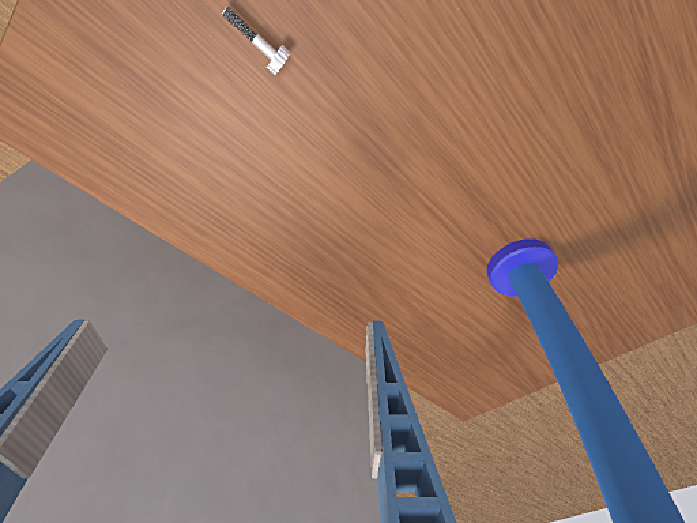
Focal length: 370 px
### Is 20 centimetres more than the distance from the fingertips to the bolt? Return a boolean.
False

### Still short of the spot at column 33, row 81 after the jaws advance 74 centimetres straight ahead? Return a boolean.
False

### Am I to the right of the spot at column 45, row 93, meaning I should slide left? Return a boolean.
True

